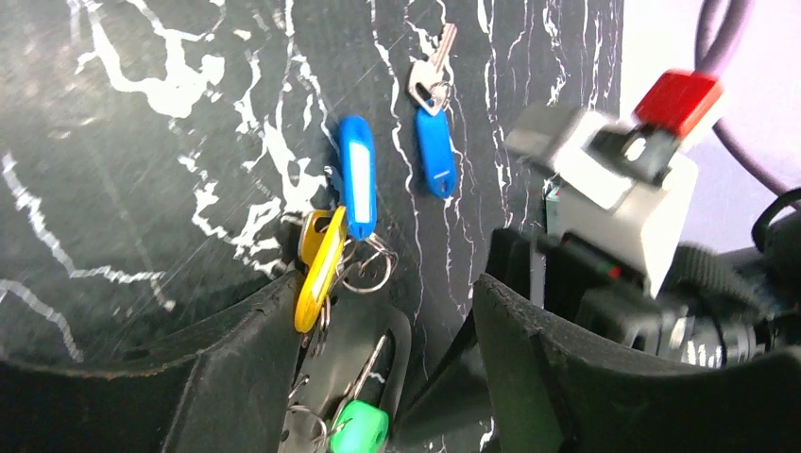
Query: I'm curious how long the blue tag located at (357,148) is. [centimeters] Format: JSON
Result: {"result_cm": 4.6}
Query: Which of the yellow key located at (315,288) or the green key located at (360,436) is the shorter distance from the camera? Format: JSON
Result: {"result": "yellow key"}
Query: What's the blue tag located at (357,148)'s width (centimeters)? Format: JSON
Result: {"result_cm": 1.2}
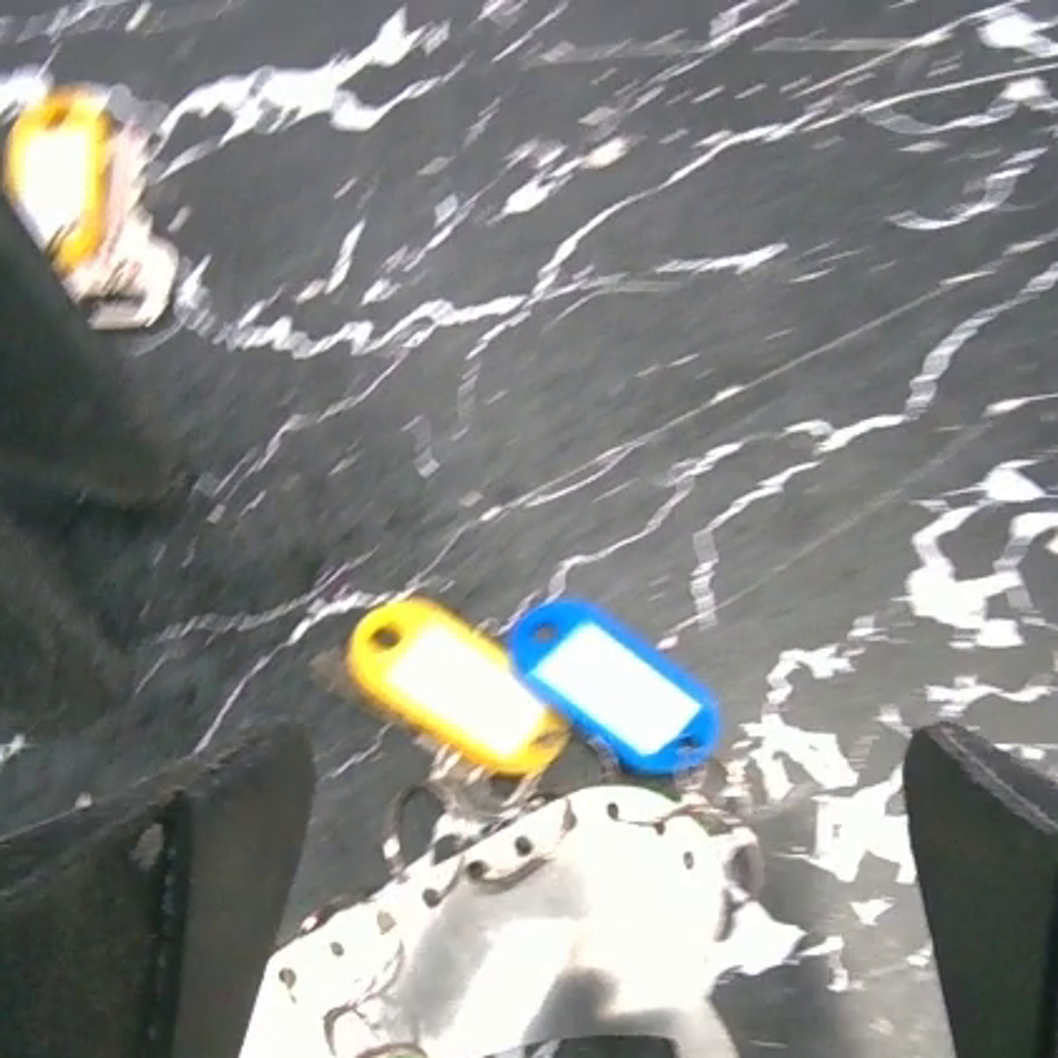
Query: I'm curious how long the yellow key located at (433,677) is. [centimeters] Format: JSON
Result: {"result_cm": 4.9}
Query: What's the yellow key located at (433,677)'s width (centimeters)? Format: JSON
Result: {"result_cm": 2.3}
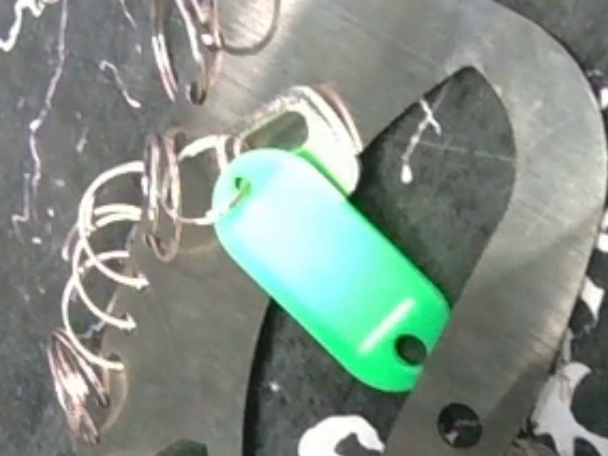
Query: I'm curious how long the green key located at (300,240) is. [centimeters] Format: JSON
Result: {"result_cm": 4.6}
